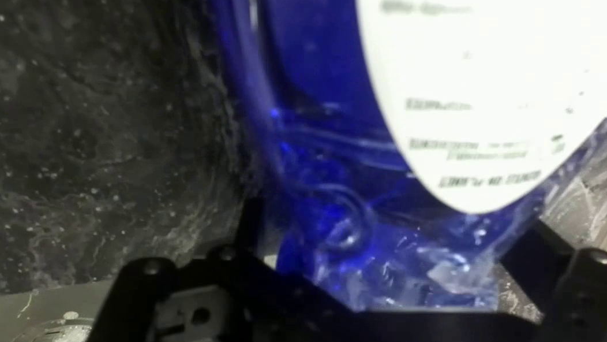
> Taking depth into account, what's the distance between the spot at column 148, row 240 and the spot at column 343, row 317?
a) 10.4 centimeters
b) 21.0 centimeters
a
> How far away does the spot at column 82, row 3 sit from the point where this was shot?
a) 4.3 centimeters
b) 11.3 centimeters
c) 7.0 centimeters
b
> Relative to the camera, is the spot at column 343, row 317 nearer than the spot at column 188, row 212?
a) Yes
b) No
a
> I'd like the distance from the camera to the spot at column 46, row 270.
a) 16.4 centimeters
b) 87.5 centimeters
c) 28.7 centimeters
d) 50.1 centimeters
a
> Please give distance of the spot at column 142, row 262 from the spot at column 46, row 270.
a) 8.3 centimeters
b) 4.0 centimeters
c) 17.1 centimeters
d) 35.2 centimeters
a
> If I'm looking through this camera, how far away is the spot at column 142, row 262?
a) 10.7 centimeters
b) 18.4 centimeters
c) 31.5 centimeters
a
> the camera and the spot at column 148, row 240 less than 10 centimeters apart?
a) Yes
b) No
b
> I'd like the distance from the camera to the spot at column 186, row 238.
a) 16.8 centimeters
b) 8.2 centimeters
a
